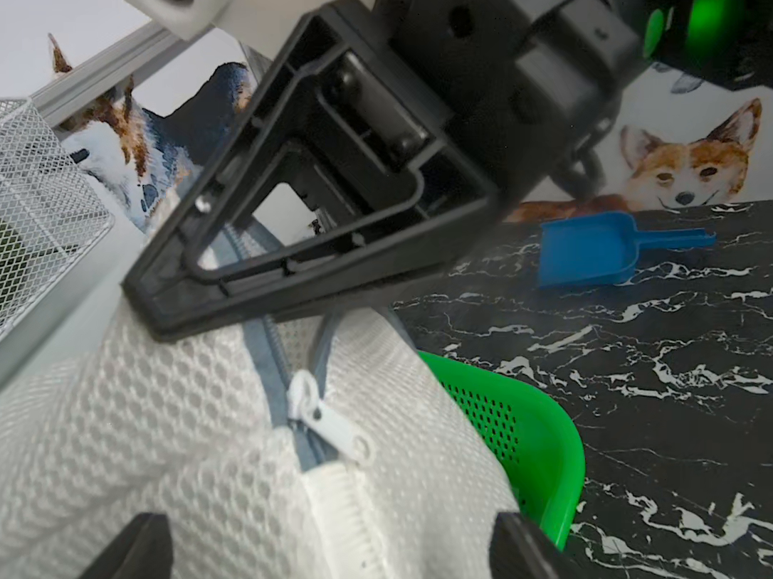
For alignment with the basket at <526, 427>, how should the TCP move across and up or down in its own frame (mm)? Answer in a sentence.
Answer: Move 168mm to the right and 215mm down.
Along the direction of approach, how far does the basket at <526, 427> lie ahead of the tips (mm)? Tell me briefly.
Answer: About 249mm.
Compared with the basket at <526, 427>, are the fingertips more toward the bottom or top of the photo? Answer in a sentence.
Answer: The fingertips are closer to the bottom edge than the basket at <526, 427>.
